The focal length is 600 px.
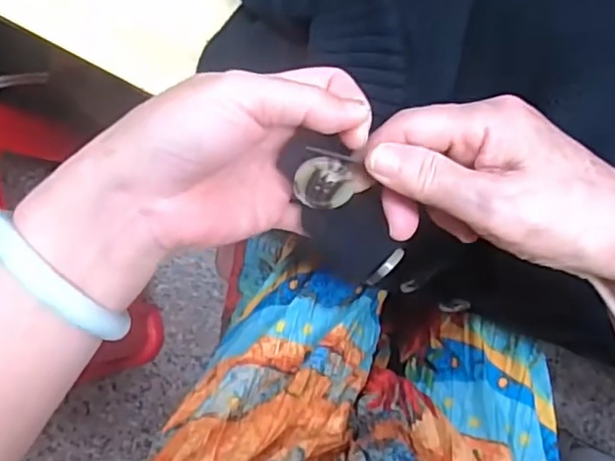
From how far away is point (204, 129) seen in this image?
8.43 inches

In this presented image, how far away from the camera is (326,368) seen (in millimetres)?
494

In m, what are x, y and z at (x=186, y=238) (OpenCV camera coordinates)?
(-0.048, 0.003, 0.238)

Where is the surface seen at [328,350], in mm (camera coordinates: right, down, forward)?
(18, 101, 504)

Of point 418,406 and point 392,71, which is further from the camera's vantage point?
point 418,406

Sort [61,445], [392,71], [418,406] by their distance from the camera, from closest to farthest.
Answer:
[392,71] < [418,406] < [61,445]

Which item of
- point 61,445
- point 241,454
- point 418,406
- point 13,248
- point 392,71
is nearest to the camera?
point 13,248

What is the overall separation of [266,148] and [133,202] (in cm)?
6.5

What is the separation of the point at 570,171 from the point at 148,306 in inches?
35.18

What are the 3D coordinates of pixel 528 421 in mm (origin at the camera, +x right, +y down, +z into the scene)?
(188, 162, 511)

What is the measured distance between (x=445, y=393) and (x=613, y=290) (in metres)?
0.324

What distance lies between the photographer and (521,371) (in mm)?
532

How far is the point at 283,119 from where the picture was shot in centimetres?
23.2

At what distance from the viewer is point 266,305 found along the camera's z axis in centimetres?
54.6

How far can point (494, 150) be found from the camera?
0.231 meters

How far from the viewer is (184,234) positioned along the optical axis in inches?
9.32

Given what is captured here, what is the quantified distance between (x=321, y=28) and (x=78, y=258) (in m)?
0.150

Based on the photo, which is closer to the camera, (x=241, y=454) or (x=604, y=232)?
(x=604, y=232)

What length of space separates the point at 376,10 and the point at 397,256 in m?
0.129

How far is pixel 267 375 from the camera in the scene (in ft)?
1.615

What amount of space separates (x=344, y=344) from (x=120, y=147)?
34.4cm

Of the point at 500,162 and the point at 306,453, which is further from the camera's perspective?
the point at 306,453

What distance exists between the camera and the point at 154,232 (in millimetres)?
232
